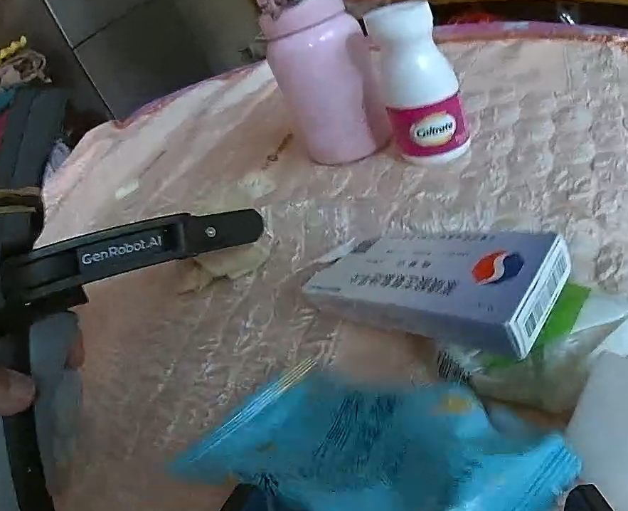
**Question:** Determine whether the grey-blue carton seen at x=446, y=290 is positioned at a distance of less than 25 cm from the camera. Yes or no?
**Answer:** Yes

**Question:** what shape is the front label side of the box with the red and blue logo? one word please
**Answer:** rectangular

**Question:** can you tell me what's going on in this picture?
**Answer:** a gripper is reaching over a pinkish quilted surface with a few bottles, a box and some packets lying on it.

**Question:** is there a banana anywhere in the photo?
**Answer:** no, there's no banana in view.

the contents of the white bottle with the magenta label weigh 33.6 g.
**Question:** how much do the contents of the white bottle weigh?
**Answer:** they weigh 33.6 g.

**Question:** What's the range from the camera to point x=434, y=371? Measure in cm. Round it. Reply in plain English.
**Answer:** It's about 17 cm away.

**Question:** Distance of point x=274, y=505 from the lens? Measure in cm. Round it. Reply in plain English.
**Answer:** Close to 11 cm.

